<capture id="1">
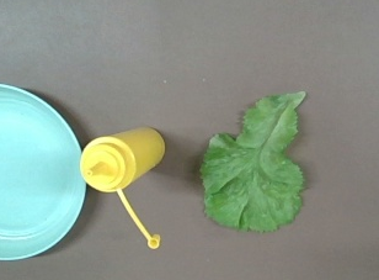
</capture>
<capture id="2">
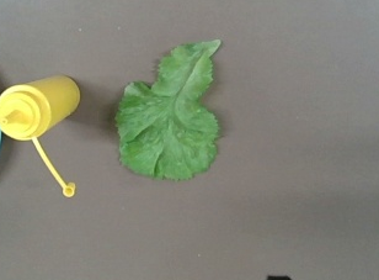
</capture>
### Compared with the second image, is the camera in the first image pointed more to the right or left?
Left

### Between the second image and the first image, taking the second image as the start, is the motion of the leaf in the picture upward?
No

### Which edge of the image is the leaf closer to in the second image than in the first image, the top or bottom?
Top

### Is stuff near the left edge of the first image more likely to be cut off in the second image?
Yes

